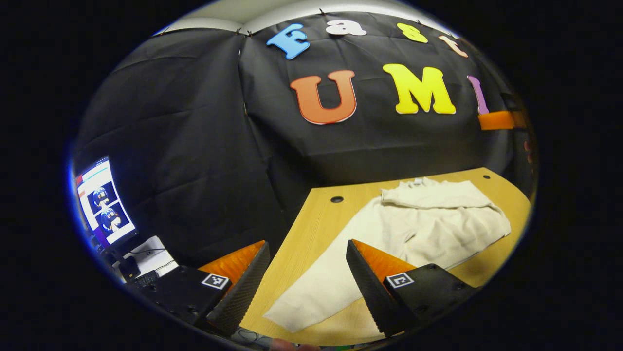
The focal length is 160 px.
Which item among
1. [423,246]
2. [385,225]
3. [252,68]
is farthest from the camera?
[252,68]

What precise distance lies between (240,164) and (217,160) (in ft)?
0.385

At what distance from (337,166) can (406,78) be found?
2.000ft

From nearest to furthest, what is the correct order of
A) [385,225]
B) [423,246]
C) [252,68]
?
1. [423,246]
2. [385,225]
3. [252,68]

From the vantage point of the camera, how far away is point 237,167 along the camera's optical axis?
69.7 centimetres

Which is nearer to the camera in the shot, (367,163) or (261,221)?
(367,163)

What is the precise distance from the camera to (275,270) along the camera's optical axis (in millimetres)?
296

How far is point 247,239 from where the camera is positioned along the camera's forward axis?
74.0 cm

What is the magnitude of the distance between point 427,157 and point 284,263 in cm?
76.1

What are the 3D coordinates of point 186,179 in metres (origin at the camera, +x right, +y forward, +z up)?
(-0.535, 0.517, -0.002)

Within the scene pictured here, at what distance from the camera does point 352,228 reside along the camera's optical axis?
0.401 m

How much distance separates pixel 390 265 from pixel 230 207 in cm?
74.8

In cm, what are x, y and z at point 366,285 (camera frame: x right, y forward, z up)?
(3.9, 7.9, -8.4)

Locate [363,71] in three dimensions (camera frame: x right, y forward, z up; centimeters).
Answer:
(24.3, 52.6, 55.7)

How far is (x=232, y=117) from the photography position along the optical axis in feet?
2.105

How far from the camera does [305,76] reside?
2.020 feet

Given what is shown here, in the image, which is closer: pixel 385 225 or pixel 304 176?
pixel 385 225

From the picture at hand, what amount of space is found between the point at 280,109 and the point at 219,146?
357 millimetres

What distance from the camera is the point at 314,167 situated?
30.41 inches

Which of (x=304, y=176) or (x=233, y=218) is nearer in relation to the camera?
(x=233, y=218)

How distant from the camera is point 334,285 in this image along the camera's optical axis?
0.229m

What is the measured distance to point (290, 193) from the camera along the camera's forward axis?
88.6 centimetres

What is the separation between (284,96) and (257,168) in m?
0.441
